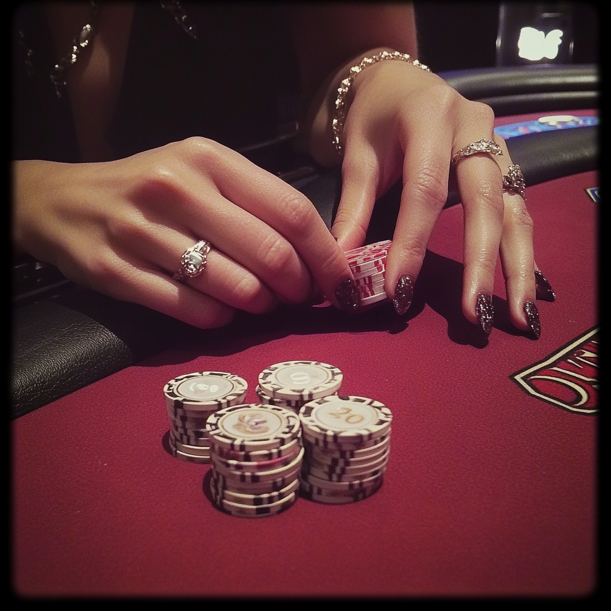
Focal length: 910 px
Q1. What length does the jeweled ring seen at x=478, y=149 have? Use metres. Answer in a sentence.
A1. The maximum extent of the jeweled ring seen at x=478, y=149 is roughly 0.021 m.

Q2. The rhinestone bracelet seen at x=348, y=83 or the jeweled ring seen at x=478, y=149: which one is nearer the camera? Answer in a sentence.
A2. Of the rhinestone bracelet seen at x=348, y=83 and the jeweled ring seen at x=478, y=149, the lower depth value goes to the jeweled ring.

